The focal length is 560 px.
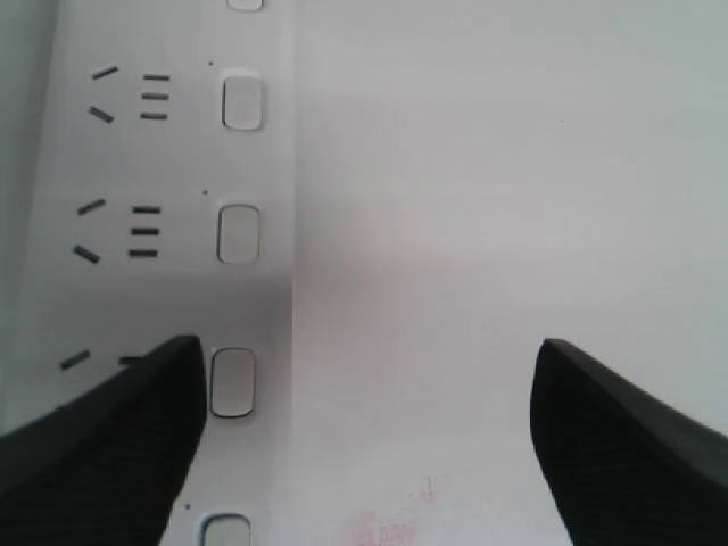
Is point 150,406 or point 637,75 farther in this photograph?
point 637,75

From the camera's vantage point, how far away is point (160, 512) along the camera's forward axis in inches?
3.38

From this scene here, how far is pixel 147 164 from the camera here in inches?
6.36

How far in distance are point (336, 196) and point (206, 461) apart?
10.9 cm

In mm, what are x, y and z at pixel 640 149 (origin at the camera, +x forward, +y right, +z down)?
(221, 108, -39)

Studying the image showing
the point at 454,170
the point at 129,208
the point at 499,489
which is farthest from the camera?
the point at 454,170

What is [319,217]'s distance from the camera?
7.62 inches

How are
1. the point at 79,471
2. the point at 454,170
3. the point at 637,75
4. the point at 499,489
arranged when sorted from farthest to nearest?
the point at 637,75, the point at 454,170, the point at 499,489, the point at 79,471

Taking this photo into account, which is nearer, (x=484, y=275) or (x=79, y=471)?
(x=79, y=471)

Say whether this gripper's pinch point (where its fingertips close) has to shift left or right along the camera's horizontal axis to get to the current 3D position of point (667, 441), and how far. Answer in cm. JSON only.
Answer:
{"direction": "right", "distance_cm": 4.0}

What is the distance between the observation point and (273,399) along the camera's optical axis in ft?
0.51

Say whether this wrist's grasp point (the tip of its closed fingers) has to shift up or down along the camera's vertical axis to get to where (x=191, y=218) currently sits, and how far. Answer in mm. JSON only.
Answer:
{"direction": "up", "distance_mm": 43}

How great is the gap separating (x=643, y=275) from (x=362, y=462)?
0.12 meters

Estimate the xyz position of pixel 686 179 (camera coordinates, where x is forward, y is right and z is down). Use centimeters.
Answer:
(22.1, 12.6, -2.8)

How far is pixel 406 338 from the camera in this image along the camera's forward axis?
0.19 m

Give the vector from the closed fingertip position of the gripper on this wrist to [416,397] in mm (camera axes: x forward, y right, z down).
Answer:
(65, 16, 15)

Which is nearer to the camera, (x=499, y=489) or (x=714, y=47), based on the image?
(x=499, y=489)

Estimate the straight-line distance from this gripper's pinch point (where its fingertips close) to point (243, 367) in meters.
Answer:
0.05

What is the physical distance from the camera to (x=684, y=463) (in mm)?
70

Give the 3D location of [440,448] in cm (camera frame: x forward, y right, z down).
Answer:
(18.3, 2.5, 6.5)

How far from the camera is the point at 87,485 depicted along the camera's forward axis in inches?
2.55

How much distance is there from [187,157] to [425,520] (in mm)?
133

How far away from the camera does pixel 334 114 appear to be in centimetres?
20.3

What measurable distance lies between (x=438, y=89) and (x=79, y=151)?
125mm

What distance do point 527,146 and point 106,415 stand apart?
176 millimetres

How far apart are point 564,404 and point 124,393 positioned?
0.233ft

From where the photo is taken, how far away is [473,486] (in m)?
0.18
